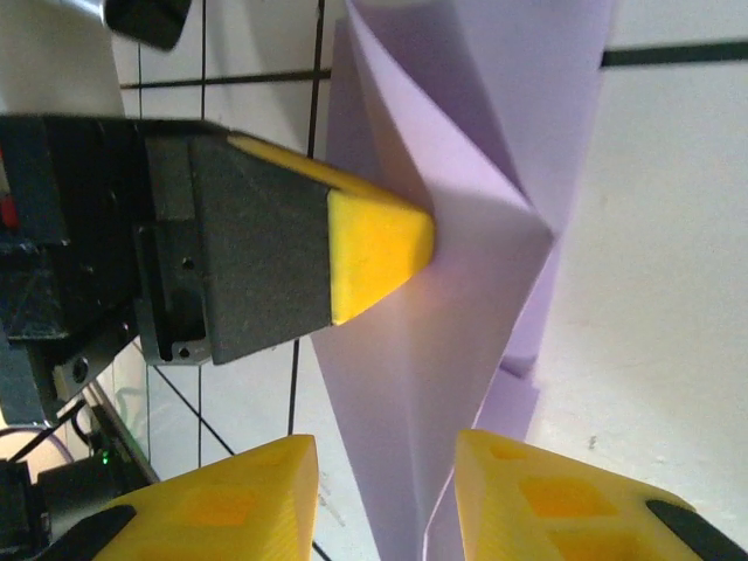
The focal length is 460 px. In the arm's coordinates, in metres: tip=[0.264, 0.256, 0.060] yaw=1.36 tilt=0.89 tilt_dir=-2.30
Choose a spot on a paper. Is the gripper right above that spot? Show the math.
Paper: at (463, 99)
Going straight down, the gripper lands at: (513, 400)
Gap right in the picture ≈ -0.013 m
Gap up in the picture ≈ 0.083 m
Picture right, in the arm's axes = (cos(yaw), sin(yaw)) = (cos(1.36), sin(1.36)) = (0.209, 0.978)
Picture up, in the arm's axes = (-sin(yaw), cos(yaw)) = (-0.978, 0.209)
Move = gap right · picture right + gap up · picture up = -0.013 · (0.209, 0.978) + 0.083 · (-0.978, 0.209) = (-0.084, 0.005) m
New position = tip + move = (0.264, 0.256) + (-0.084, 0.005) = (0.180, 0.261) m
Length of the move = √((-0.084)² + 0.005²) = 0.084 m
Lined up (within 0.02 m)? 0.084 ≥ 0.02, so no
